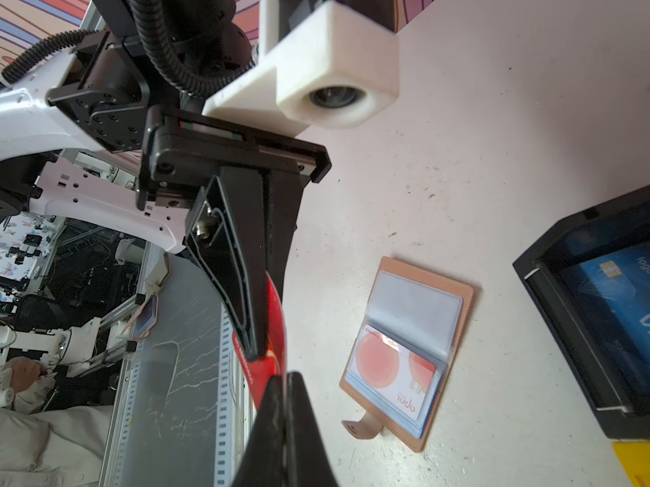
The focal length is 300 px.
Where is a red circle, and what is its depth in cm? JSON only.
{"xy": [378, 359], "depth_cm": 33.5}
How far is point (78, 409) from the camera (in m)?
0.885
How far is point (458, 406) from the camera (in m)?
0.279
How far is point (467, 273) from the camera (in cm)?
31.1
